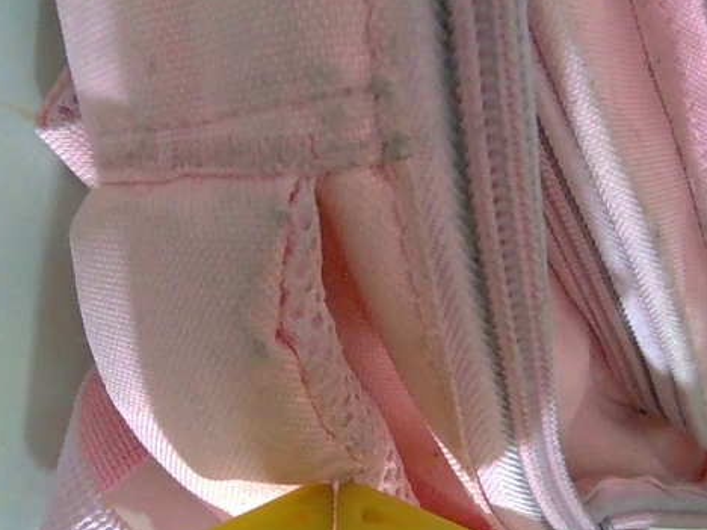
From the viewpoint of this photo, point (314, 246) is 7.1 cm away.
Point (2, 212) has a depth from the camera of 8.5 cm.
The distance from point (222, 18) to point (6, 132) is 4.0 cm.
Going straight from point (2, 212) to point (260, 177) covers 4.4 cm.
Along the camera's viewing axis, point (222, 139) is 7.1 cm out.
